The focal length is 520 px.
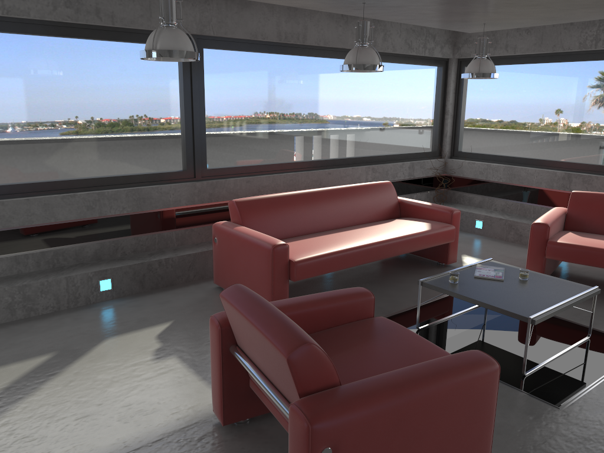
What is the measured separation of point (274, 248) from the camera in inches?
170

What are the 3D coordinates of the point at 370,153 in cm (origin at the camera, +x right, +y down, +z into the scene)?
(96, -102, 730)

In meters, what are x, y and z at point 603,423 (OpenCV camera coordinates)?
(1.77, 1.16, 3.07)

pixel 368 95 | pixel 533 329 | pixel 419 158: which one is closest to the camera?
pixel 533 329

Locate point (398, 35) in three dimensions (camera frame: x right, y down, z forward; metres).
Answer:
(1.29, -2.56, 6.98)

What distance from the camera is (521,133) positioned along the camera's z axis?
24.0ft

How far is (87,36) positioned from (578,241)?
500 centimetres

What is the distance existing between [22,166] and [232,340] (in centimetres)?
298

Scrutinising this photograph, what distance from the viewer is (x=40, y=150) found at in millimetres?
4691

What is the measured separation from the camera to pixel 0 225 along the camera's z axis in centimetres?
447

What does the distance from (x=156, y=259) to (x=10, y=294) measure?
1277mm

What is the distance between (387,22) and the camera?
6.81 meters

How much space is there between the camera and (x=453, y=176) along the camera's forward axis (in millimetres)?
8078

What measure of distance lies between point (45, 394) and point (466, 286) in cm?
308

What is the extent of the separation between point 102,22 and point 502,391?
174 inches

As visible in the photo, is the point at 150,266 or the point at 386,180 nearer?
the point at 150,266

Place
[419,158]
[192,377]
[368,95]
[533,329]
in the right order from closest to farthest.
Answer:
1. [192,377]
2. [533,329]
3. [368,95]
4. [419,158]

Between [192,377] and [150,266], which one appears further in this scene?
[150,266]

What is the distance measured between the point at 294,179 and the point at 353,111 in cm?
138

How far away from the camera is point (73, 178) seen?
4.91 metres

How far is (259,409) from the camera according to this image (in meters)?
3.02

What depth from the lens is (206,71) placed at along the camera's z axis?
5536 mm
